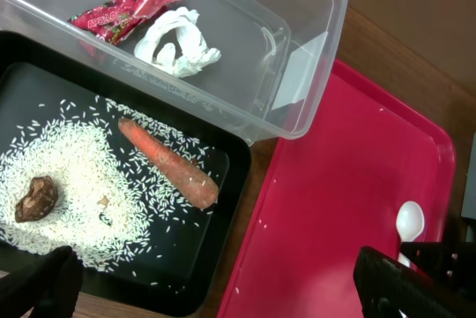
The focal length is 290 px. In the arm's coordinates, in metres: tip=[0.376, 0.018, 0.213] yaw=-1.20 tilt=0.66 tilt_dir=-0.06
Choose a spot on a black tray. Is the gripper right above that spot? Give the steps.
Black tray: at (17, 75)
Going straight down, the gripper lands at: (151, 218)
Gap right in the image: about -0.136 m
Gap up in the image: about 0.140 m
Image right, in the arm's axes = (cos(yaw), sin(yaw)) = (cos(-1.20), sin(-1.20)) = (0.362, -0.932)
Image up, in the arm's axes = (-sin(yaw), cos(yaw)) = (0.932, 0.362)
Move = gap right * image right + gap up * image up = -0.136 * (0.362, -0.932) + 0.140 * (0.932, 0.362) = (0.081, 0.177) m
Goal = tip + move = (0.376, 0.018) + (0.081, 0.177) = (0.457, 0.195) m
Distance to move = sqrt(0.081^2 + 0.177^2) = 0.195 m
Lined up (within 0.02 m)? 0.195 >= 0.02, so no
